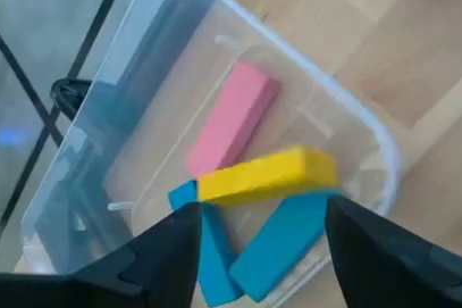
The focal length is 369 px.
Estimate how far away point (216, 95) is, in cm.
24.0
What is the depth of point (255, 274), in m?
0.20
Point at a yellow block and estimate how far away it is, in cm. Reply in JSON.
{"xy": [266, 175], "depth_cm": 17.7}
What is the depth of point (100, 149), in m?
0.28
